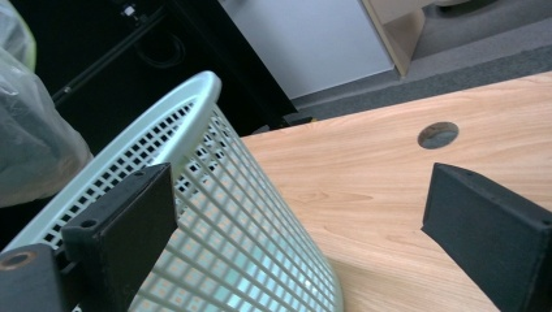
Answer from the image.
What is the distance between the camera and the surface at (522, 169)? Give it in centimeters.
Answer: 27.8 cm
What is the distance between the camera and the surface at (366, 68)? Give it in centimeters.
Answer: 161.1 cm
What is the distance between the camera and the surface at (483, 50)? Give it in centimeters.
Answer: 128.8 cm
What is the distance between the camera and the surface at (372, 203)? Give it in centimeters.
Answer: 36.3 cm
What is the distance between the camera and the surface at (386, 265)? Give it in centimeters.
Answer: 29.8 cm
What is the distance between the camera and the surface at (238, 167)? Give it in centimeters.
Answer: 19.4 cm
